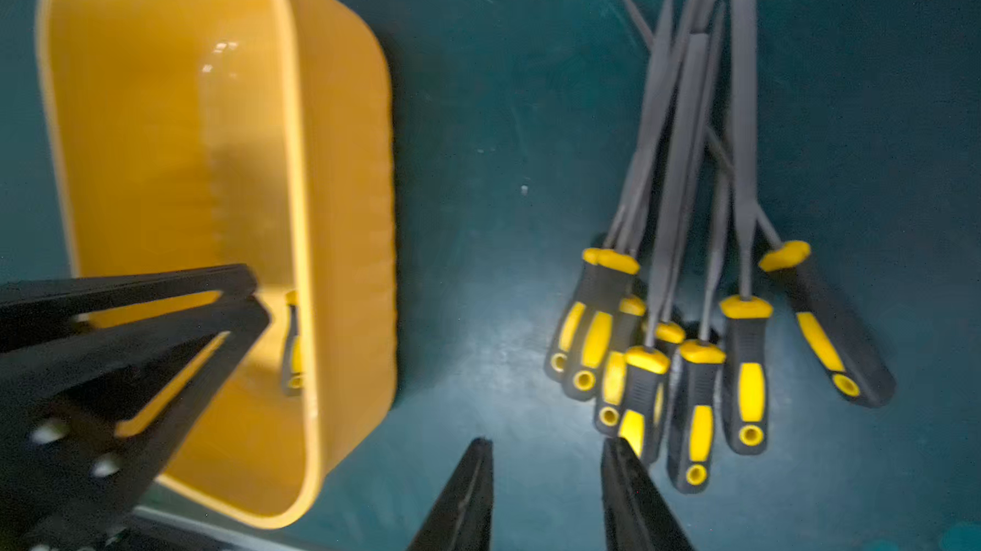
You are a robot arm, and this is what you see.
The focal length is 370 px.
I need to line up with the yellow storage box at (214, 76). How far sideways?
A) right by 8 inches
B) left by 8 inches
-> B
Next target the thin grey shaft at (680, 152): what gripper-frame move gets the fingertips there?
A) left by 2 inches, up by 2 inches, forward by 4 inches
B) left by 2 inches, down by 2 inches, forward by 4 inches
C) right by 2 inches, up by 2 inches, forward by 4 inches
D) right by 2 inches, down by 2 inches, forward by 4 inches
-> C
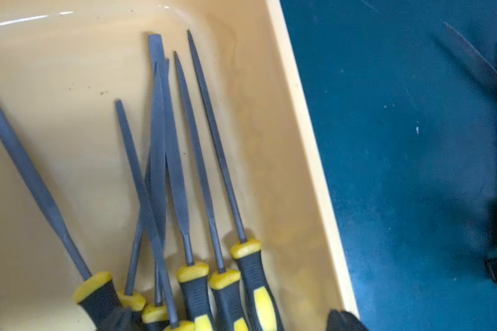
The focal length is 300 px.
I need to line up with the thin grey shaft at (194, 53). How far sideways?
A) left by 1 inch
B) right by 1 inch
-> A
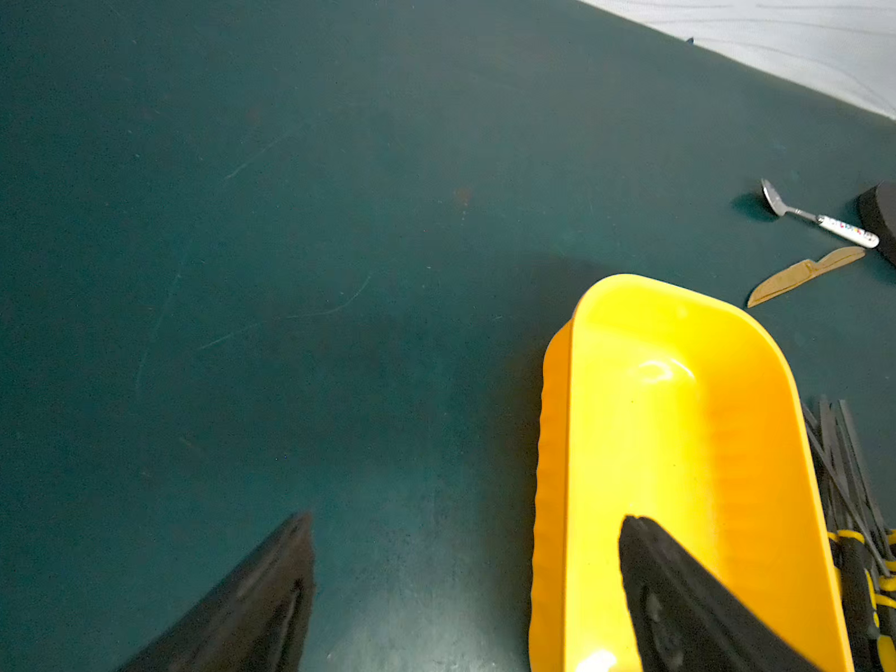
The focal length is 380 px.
I need to line up with the yellow storage box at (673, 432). How far sideways?
A) right by 6 inches
B) left by 6 inches
-> A
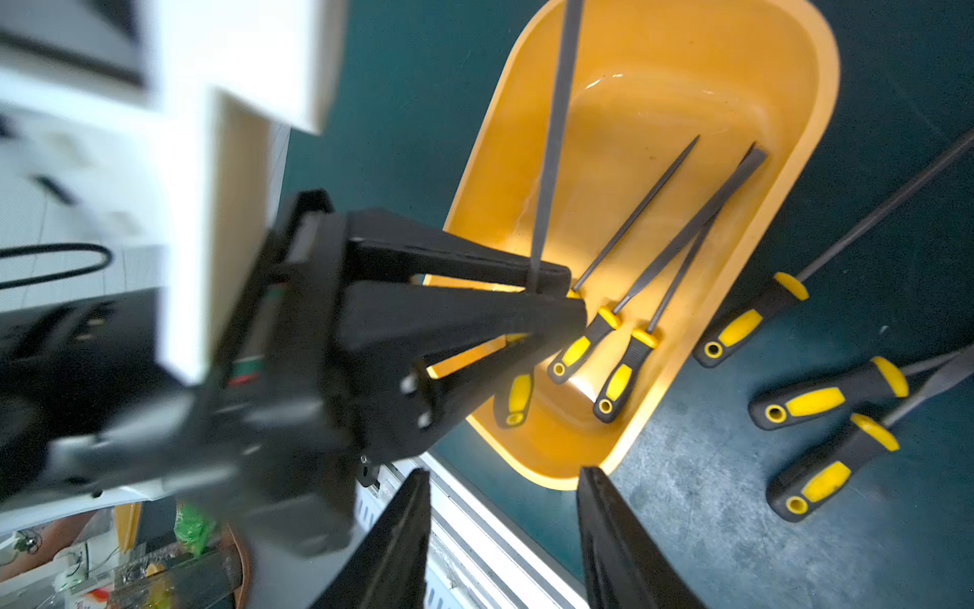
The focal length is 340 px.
I need to line up with the thin grey shaft at (854, 233). How far sideways?
A) right by 7 inches
B) left by 7 inches
-> A
